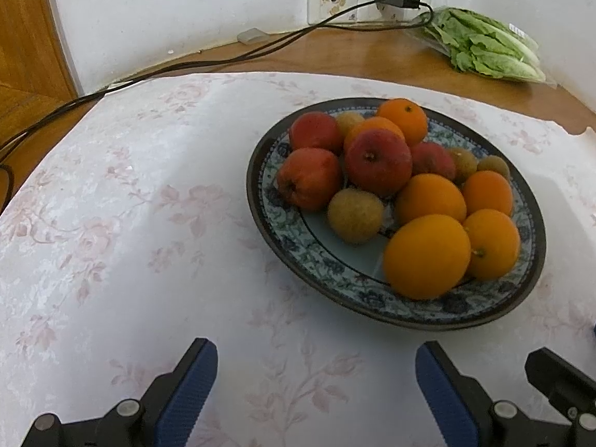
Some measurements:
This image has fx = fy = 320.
Q: Depth-wise, which is further back, the orange at (426, 255) or the blue-patterned plate at (346, 273)?
A: The blue-patterned plate.
Q: Would the red apple at (308, 177) go between two walls 7 cm apart?
A: yes
Q: Taking depth into account, what's the distance between the blue-patterned plate at (346, 273) and the orange at (426, 255)?
A: approx 3.9 cm
